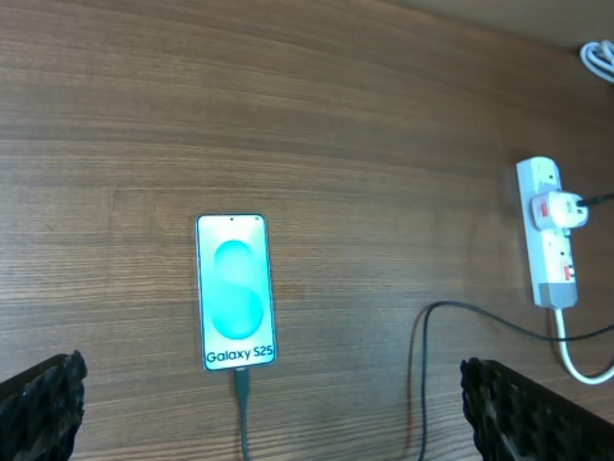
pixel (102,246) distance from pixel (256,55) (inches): 10.4
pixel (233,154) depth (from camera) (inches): 16.7
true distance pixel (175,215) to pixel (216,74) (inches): 6.3
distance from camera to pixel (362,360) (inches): 17.5
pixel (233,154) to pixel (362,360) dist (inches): 10.1
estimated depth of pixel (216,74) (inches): 17.1
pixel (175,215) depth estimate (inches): 15.3
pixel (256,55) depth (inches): 18.1
